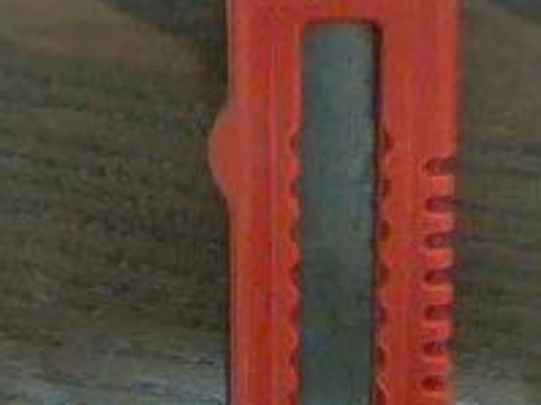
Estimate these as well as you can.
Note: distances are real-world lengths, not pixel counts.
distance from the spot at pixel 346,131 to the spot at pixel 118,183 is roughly 2.8 cm
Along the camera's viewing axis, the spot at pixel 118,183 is 10.7 cm out.
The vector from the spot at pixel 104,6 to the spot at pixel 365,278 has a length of 4.4 cm.
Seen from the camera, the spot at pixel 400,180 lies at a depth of 9.9 cm.
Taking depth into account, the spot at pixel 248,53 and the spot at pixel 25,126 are 2.9 cm apart.
